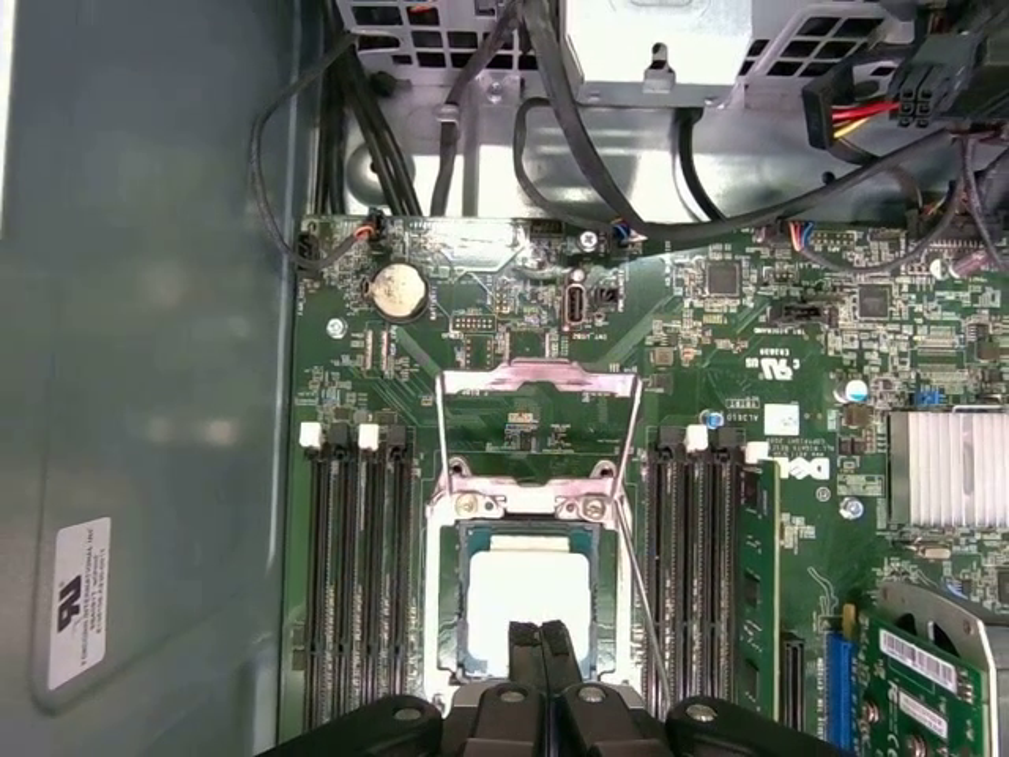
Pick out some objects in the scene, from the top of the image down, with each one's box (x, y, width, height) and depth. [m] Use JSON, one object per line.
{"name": "black cable", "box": [430, 0, 90, 216], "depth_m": 0.243}
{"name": "black cable", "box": [525, 0, 426, 249], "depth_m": 0.167}
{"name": "black cable", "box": [249, 33, 106, 238], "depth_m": 0.227}
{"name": "black cable", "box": [676, 109, 49, 112], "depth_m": 0.248}
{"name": "black cable", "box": [960, 136, 47, 135], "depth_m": 0.226}
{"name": "green expansion card", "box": [281, 219, 728, 536], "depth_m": 0.234}
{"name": "metal CPU socket bracket", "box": [424, 360, 219, 343], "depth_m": 0.227}
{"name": "silver heat sink", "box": [889, 412, 120, 116], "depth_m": 0.221}
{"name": "black memory slot", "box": [386, 426, 25, 266], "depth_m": 0.220}
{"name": "black memory slot", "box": [331, 427, 27, 289], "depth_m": 0.227}
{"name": "black memory slot", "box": [643, 435, 35, 278], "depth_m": 0.228}
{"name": "black memory slot", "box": [361, 446, 25, 257], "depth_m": 0.227}
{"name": "black memory slot", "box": [667, 446, 27, 262], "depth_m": 0.228}
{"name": "black memory slot", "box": [711, 448, 35, 251], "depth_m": 0.227}
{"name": "black memory slot", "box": [304, 449, 27, 280], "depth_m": 0.225}
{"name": "black memory slot", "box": [692, 451, 28, 246], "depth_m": 0.227}
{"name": "blue connector slot", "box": [826, 632, 30, 119], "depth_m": 0.220}

